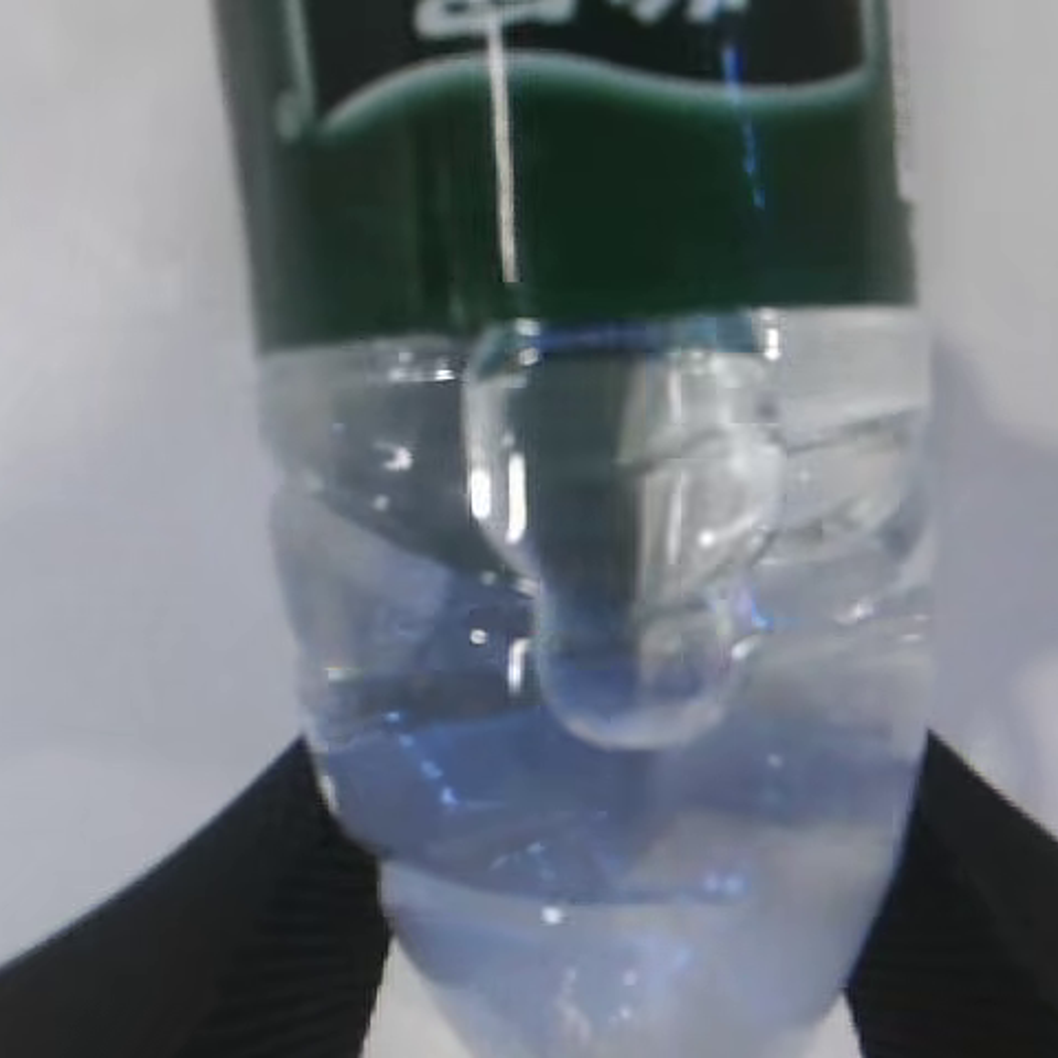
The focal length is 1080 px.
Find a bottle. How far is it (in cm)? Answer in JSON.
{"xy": [613, 770], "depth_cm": 8.4}
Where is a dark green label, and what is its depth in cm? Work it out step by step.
Location: (461, 164)
Opposite edges: (243, 175), (894, 126)
Apparent size = sqrt((894 - 243)^2 + (175 - 126)^2) = 653 px
Actual size: about 7.7 cm
Depth = focal length * actual size / apparent size = 1080 * 7.7 / 653 = 12.7 cm
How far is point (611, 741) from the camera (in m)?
0.084
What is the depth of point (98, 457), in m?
0.127
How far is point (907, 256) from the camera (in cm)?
13.3
